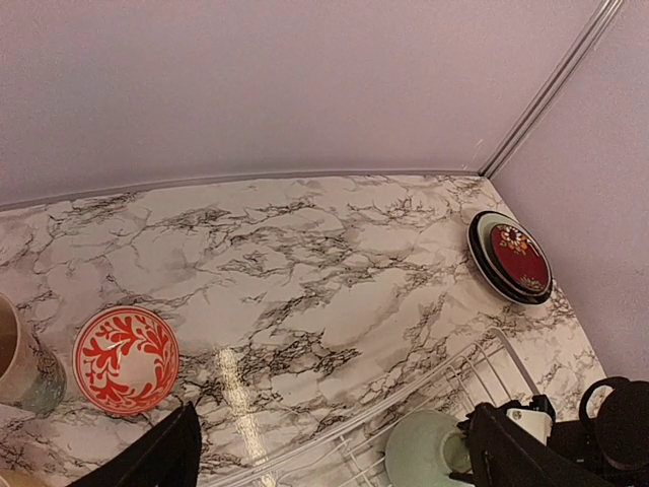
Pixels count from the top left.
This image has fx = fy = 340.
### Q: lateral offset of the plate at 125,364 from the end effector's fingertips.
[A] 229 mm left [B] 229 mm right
A

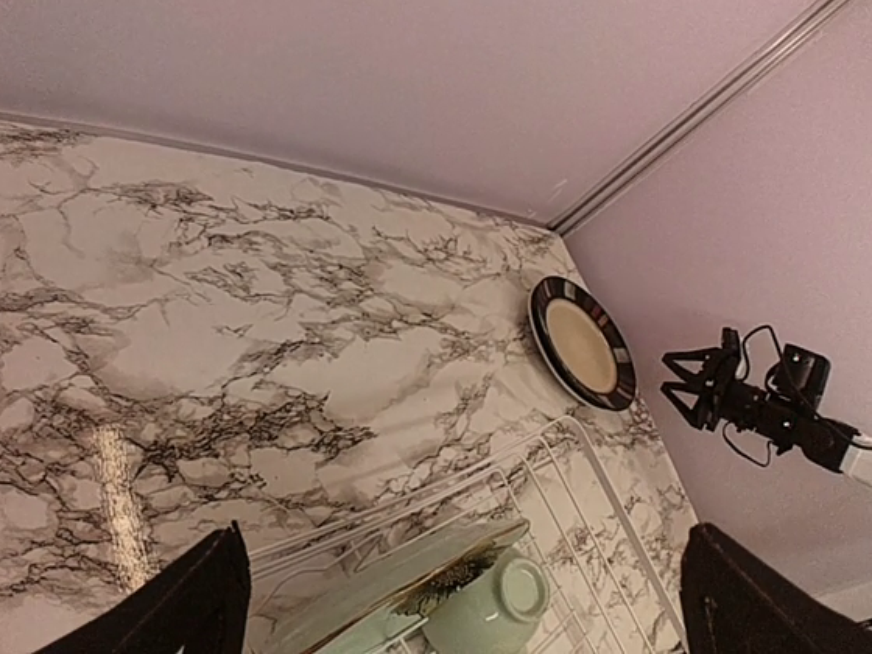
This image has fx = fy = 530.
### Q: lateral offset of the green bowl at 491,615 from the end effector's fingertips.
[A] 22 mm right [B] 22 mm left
A

